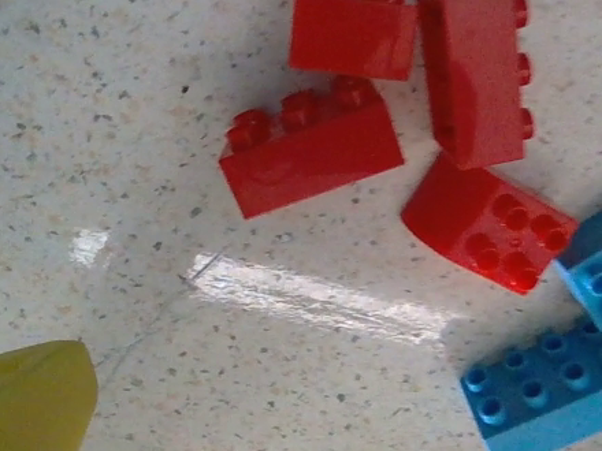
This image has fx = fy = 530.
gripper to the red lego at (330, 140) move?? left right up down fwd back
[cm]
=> left: 0.7 cm, up: 1.7 cm, forward: 6.5 cm
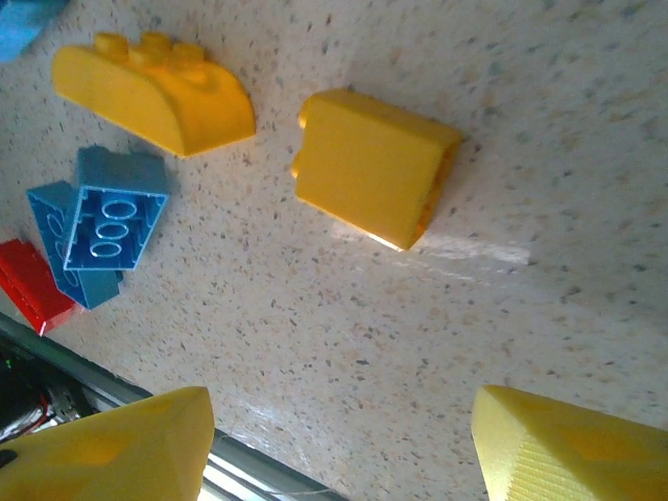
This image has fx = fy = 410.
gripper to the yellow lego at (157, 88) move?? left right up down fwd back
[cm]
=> left: 5.2 cm, up: 6.4 cm, forward: 5.4 cm
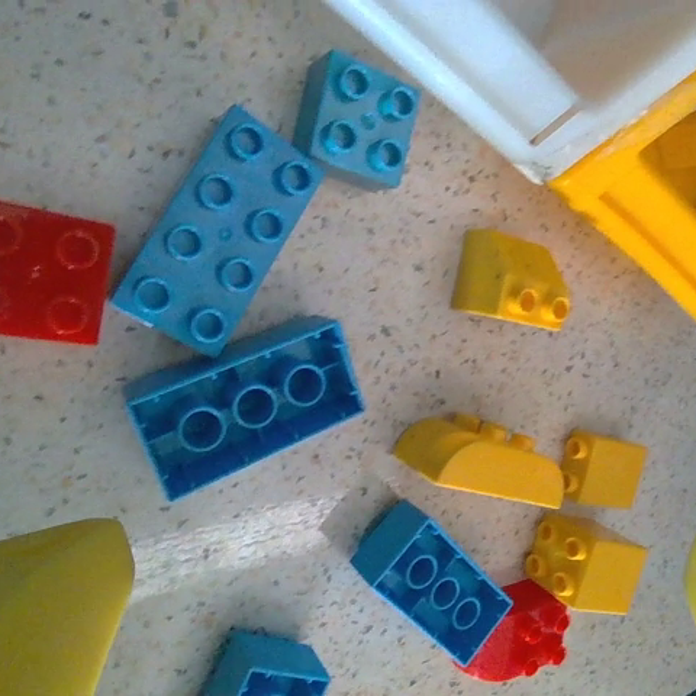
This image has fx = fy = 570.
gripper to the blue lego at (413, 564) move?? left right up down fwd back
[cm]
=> right: 0.3 cm, down: 9.5 cm, forward: 8.3 cm
